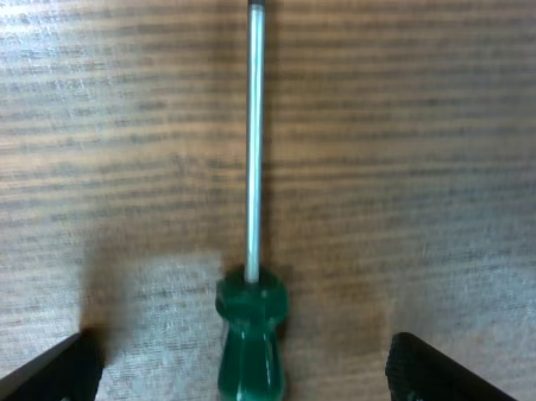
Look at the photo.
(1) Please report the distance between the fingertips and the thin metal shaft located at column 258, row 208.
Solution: 38 millimetres
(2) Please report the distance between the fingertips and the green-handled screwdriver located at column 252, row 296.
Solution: 22 millimetres
